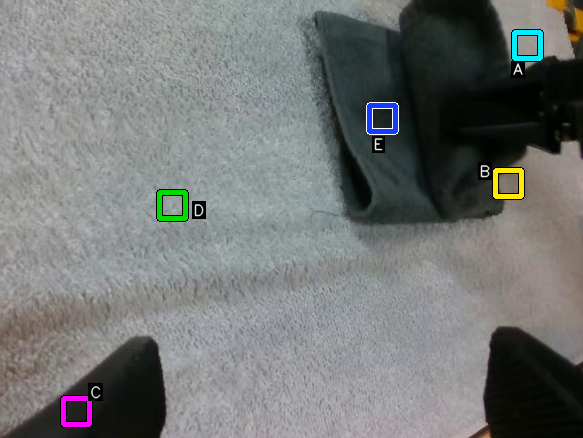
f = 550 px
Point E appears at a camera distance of 0.389 m.
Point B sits 0.484 m from the camera.
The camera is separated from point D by 0.280 m.
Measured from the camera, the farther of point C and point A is point A.
